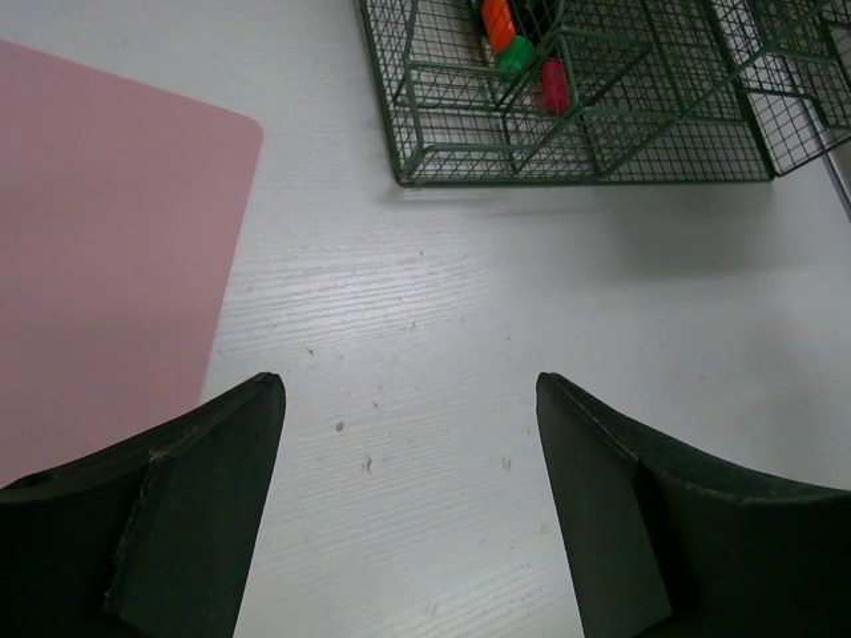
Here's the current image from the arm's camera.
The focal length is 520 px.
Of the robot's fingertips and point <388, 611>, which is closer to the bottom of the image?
Point <388, 611>.
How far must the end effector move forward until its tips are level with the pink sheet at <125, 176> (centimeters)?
17.2 cm.
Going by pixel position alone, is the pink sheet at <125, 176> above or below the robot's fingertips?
Above.
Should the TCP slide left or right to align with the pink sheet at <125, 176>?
Left.
